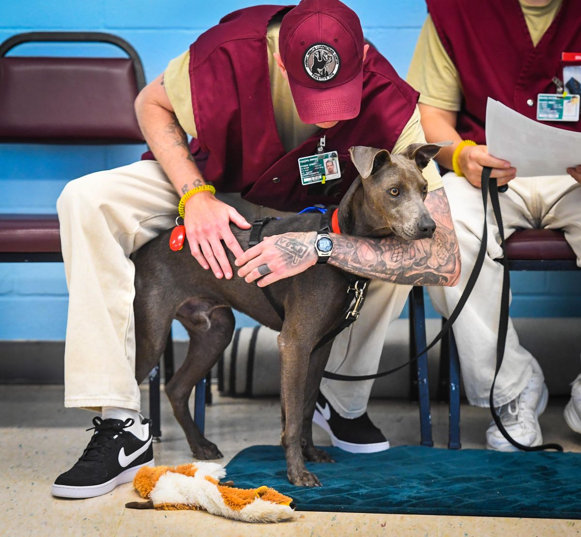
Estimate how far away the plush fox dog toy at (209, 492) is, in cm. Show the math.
Edge pixels: (133, 481), (292, 500)
Actual size ≈ 28.0 cm
Size in the image = sqrt((292 - 133)^2 + (500 - 481)^2) = 160 px
Focal length ≈ 1680 px
Distance = focal length * actual size / size in the image = 1680 * 28.0 / 160 = 294.0 cm
